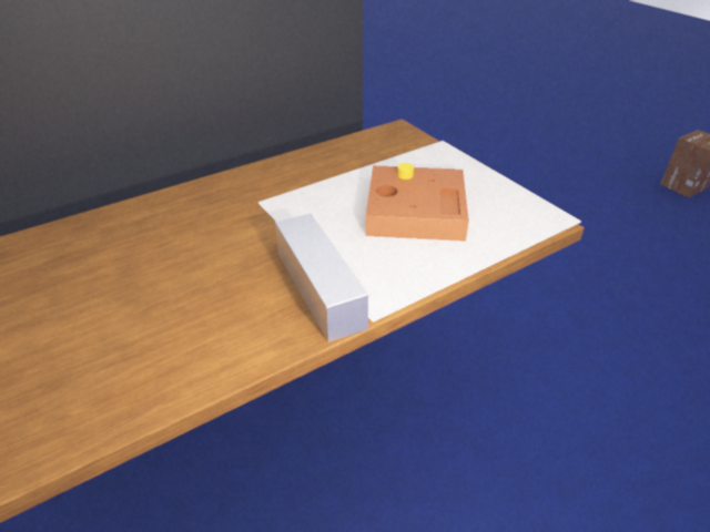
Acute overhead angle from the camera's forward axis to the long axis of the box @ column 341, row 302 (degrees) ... 24 deg
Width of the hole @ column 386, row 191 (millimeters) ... 39 mm
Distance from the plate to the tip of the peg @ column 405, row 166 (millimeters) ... 18 mm
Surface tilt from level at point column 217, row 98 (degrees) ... 90 deg
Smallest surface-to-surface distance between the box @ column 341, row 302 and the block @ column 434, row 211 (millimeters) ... 90 mm
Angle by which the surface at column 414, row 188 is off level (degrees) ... 0 deg
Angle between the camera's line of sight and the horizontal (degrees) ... 39 deg
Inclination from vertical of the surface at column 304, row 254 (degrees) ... 90 deg
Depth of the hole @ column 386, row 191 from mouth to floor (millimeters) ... 19 mm
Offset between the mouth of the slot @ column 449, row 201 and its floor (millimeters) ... 9 mm
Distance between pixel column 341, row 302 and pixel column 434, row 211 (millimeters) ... 288 mm
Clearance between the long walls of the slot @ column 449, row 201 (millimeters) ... 32 mm
